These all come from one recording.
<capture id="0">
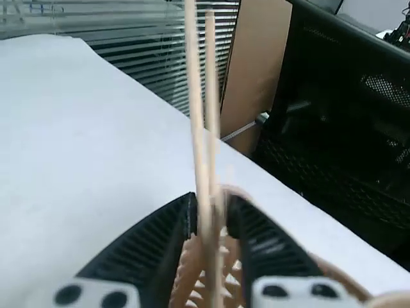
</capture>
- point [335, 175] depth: 62.3 cm
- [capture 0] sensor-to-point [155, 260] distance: 8.9 cm
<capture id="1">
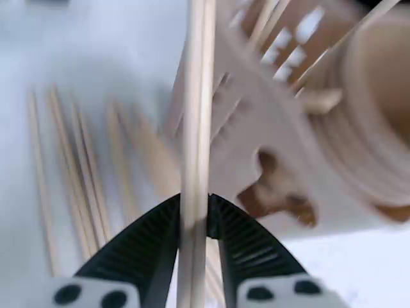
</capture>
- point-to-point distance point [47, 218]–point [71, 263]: 4.1 cm
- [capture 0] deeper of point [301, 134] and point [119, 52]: Point [119, 52]
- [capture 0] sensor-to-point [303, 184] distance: 68.1 cm
